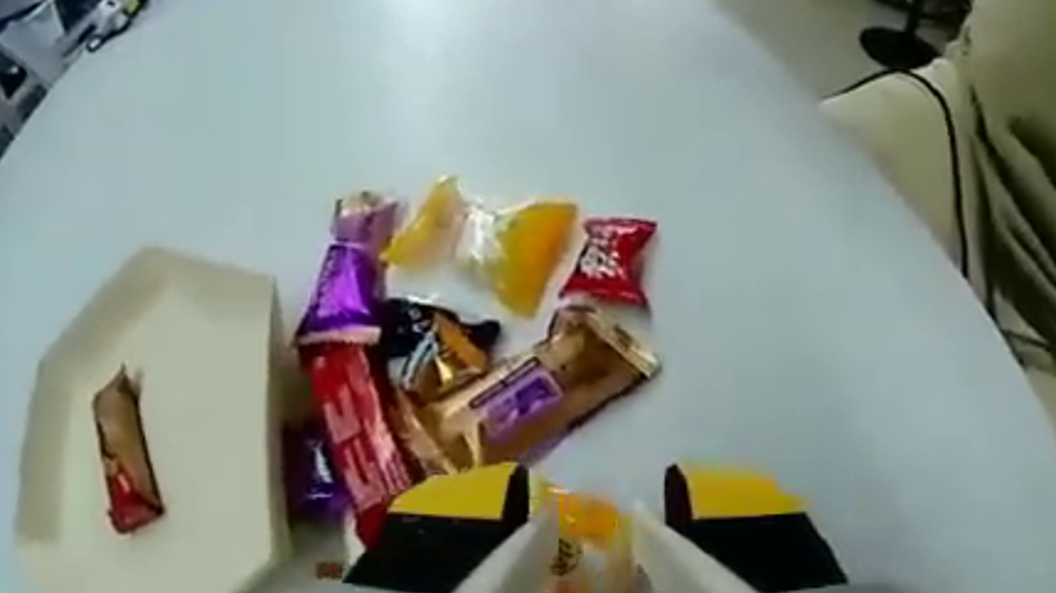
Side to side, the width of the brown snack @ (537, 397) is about 2.8 centimetres.
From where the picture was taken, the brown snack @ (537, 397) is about 15.9 centimetres away.
